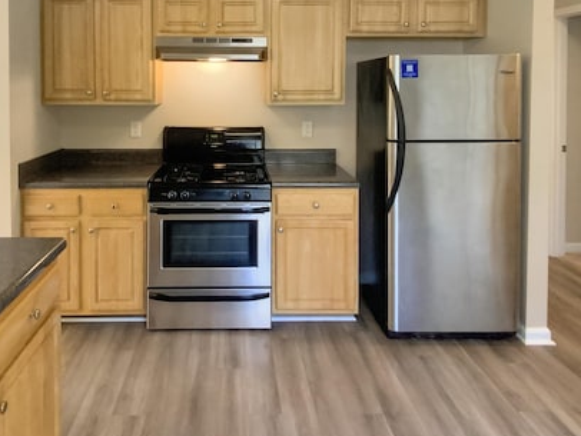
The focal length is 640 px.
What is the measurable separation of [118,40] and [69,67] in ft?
1.14

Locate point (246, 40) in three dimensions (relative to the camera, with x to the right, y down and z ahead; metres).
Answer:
(-0.26, -1.08, 3.85)

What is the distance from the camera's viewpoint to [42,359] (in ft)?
6.33

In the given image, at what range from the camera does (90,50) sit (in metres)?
3.86

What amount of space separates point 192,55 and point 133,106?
664 millimetres

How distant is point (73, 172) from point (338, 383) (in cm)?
213

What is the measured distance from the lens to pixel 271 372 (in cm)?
326

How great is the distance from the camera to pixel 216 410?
111 inches

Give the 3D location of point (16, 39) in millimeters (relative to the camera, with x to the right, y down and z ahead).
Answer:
(-1492, -974, 3362)

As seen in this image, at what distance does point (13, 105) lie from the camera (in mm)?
3354

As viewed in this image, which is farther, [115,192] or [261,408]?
[115,192]

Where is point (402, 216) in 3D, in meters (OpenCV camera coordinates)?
(0.61, -0.01, 3.62)

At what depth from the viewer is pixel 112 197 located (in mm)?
3672

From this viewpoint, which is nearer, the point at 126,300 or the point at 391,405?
the point at 391,405

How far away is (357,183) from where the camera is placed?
3809mm

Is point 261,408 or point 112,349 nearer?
point 261,408

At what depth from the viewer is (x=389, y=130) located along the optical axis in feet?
11.7

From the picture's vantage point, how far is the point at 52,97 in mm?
3857

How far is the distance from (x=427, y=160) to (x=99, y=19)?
7.01 ft

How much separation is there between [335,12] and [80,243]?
6.86ft

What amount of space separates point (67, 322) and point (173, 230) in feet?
2.88
